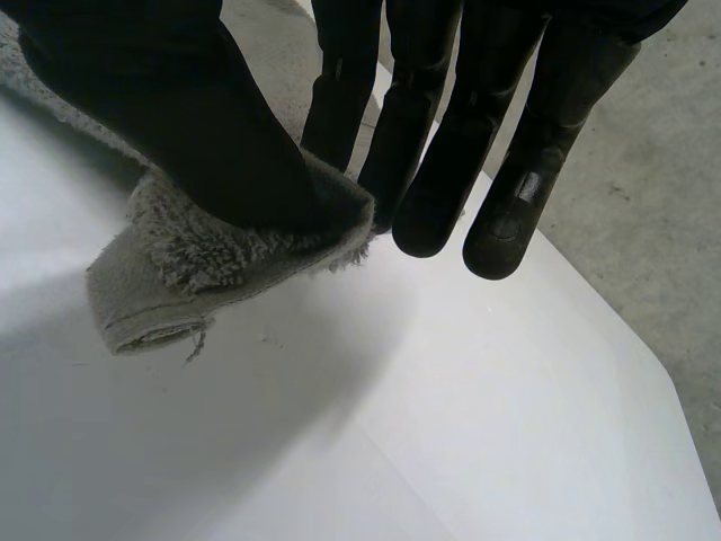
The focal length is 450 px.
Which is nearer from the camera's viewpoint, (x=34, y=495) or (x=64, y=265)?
(x=34, y=495)

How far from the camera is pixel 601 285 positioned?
624mm

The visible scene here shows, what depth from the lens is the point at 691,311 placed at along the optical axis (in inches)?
22.99

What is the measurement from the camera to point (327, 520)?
0.141 m

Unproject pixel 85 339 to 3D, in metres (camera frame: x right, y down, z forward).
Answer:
(-0.078, 0.021, 0.126)

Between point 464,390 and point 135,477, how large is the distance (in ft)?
0.557

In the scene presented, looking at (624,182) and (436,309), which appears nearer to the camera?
(436,309)

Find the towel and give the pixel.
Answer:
[180, 271]

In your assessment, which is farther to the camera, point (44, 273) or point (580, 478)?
point (580, 478)

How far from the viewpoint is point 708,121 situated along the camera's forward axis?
52.2cm

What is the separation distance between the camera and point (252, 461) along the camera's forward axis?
0.449 ft

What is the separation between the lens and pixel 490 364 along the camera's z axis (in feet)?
0.901

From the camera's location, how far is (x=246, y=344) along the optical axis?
0.534ft

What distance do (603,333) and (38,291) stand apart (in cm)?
52.7

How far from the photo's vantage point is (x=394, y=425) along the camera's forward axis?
0.616 feet

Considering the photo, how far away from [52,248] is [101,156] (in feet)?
0.169

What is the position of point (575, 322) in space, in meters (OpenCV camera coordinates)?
(0.221, 0.057, 0.447)

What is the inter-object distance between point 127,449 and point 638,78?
0.650 m
